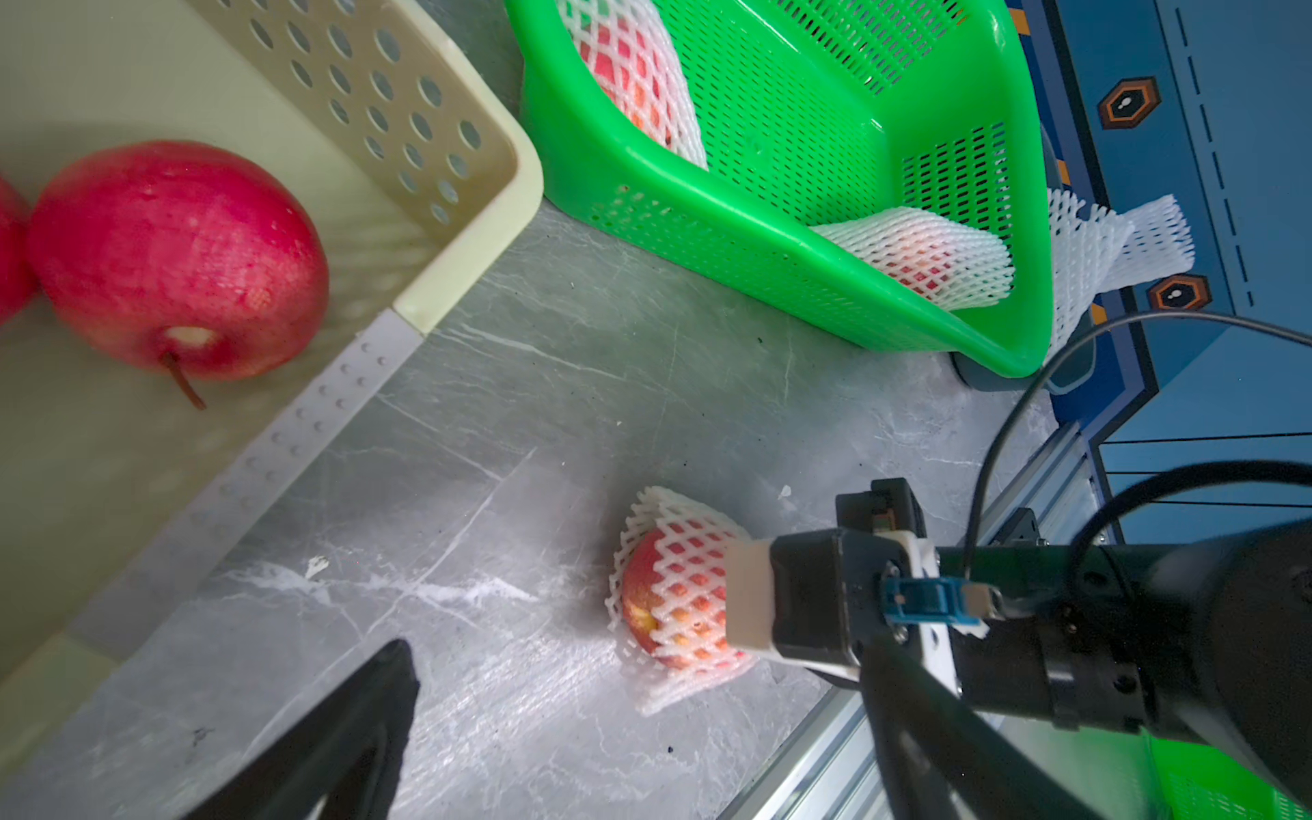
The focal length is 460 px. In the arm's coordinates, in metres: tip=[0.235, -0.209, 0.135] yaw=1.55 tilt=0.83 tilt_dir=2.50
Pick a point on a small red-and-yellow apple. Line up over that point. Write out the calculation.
Small red-and-yellow apple: at (642, 608)
Going straight down, the gripper lands at: (492, 574)
Gap right in the picture ~ 0.051 m
Gap up in the picture ~ -0.012 m
Picture right, in the arm's axes = (cos(yaw), sin(yaw)) = (cos(1.55), sin(1.55)) = (0.021, 1.000)
Picture up, in the arm's axes = (-sin(yaw), cos(yaw)) = (-1.000, 0.021)
Move = gap right * picture right + gap up * picture up = 0.051 * (0.021, 1.000) + (-0.012) * (-1.000, 0.021) = (0.013, 0.051) m
Target = tip + move = (0.235, -0.209) + (0.013, 0.051) = (0.248, -0.158) m
Distance to move = sqrt(0.013**2 + 0.051**2) = 0.053 m
Already lined up (within 0.02 m)? 0.053 >= 0.02, so no
